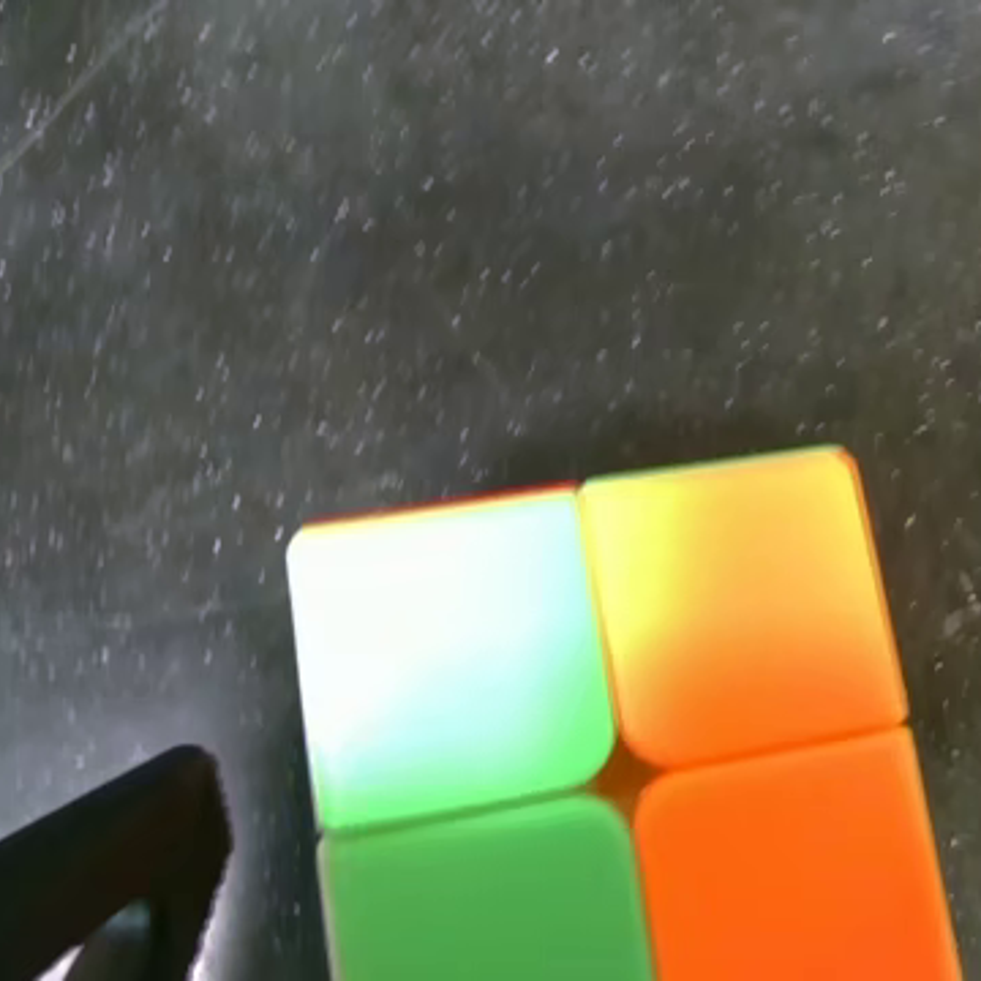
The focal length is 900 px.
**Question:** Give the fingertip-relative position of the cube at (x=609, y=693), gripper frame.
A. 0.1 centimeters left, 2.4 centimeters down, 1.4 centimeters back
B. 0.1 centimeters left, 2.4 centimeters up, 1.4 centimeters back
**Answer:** B

